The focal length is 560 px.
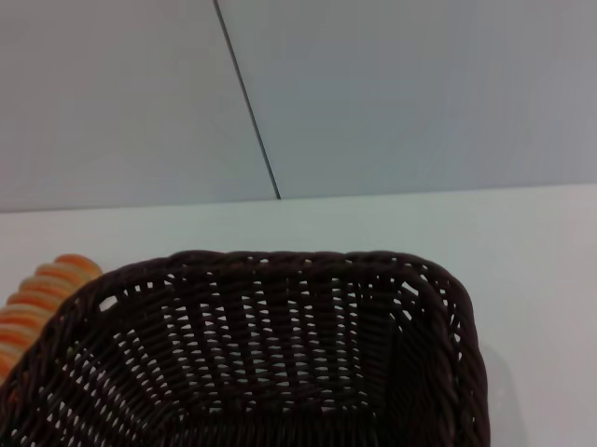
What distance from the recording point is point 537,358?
0.36m

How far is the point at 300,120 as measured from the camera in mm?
470

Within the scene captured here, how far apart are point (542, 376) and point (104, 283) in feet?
0.89

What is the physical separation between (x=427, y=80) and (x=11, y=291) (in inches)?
16.35

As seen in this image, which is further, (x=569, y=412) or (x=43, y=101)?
(x=43, y=101)

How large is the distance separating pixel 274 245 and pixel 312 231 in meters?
0.04

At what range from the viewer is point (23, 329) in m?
0.40

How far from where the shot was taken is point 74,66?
47.4cm

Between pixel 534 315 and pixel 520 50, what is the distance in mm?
182

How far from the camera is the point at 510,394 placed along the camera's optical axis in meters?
0.35

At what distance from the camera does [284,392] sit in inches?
14.58

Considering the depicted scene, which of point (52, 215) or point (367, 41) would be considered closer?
point (367, 41)

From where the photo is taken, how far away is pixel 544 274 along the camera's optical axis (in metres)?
0.41

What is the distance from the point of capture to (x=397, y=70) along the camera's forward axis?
0.42 m

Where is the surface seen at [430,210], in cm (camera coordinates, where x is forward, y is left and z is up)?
(49.2, -10.9, 1.2)

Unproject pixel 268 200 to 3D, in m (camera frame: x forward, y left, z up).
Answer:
(0.552, 0.036, 0.024)

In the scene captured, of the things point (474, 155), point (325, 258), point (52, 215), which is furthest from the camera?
point (52, 215)

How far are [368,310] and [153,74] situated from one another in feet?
0.91

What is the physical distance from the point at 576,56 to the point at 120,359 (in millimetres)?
356

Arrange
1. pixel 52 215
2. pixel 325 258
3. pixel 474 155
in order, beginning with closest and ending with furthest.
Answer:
pixel 325 258 → pixel 474 155 → pixel 52 215

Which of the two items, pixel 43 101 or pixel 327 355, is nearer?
pixel 327 355

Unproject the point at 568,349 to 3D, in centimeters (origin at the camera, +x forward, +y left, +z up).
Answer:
(36.5, -16.9, -8.0)

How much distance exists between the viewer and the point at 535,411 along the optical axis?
0.34 metres
